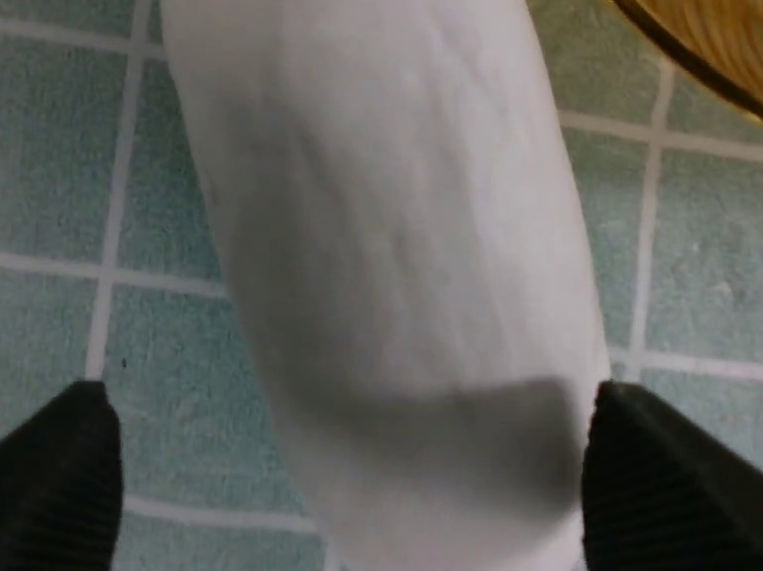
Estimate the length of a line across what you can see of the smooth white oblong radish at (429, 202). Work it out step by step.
Actual size ≈ 5.0 cm
Endpoints: (219, 256), (570, 167)
Size in pixels = √((570 - 219)² + (256 - 167)²) = 362 px
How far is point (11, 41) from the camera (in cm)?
15.4
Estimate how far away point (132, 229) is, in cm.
15.7
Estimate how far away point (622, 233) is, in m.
0.164
